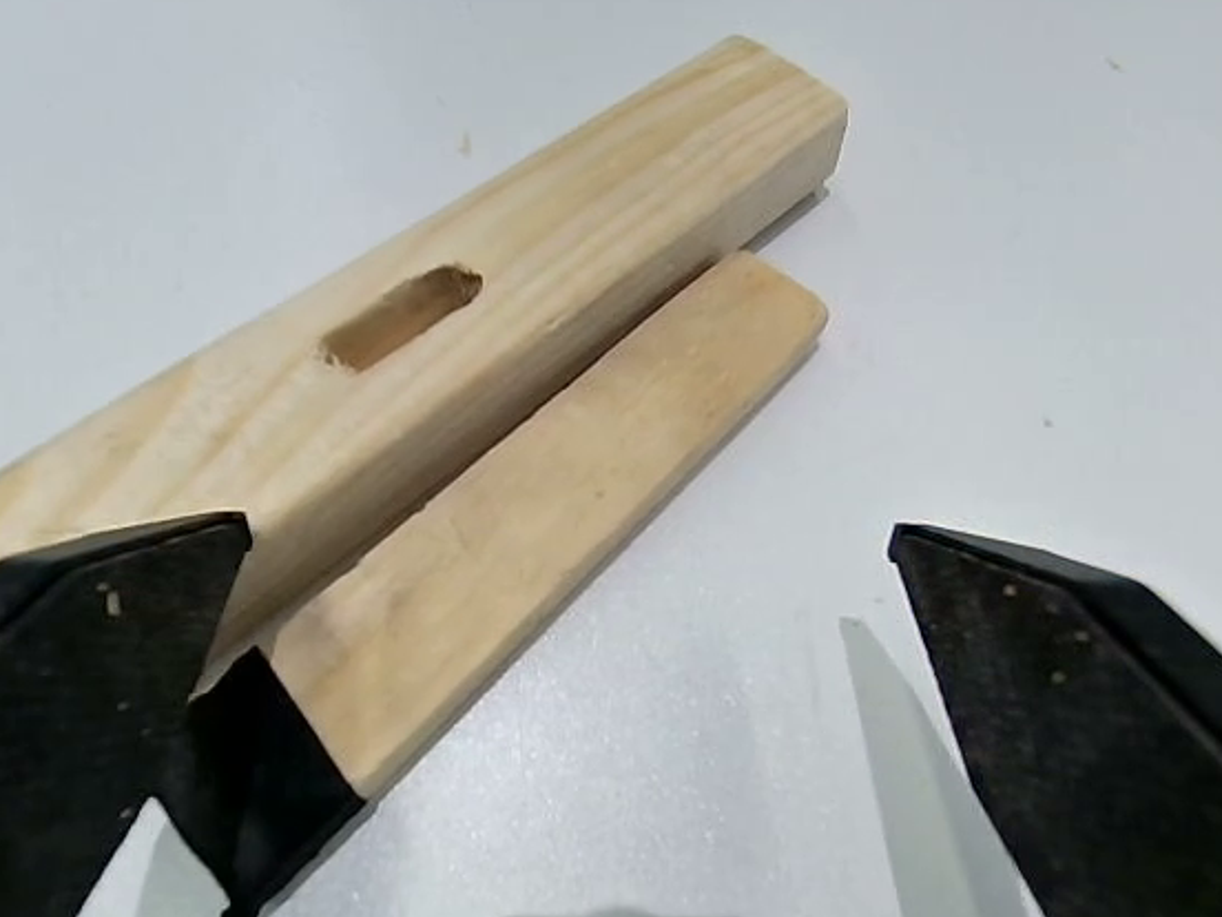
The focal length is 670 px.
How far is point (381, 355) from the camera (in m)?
0.12
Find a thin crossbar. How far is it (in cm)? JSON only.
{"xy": [556, 510], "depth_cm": 11.4}
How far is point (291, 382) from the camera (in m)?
0.11
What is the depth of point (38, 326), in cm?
14.3
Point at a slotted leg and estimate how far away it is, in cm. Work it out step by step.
Location: (404, 333)
Edge pixels: (303, 293), (425, 492)
Span in pixels = √((425 − 303)² + (492 − 293)²) = 233 px
True span ≈ 4.1 cm
Depth = focal length × true span / span in pixels = 670 × 4.1 / 233 = 11.8 cm
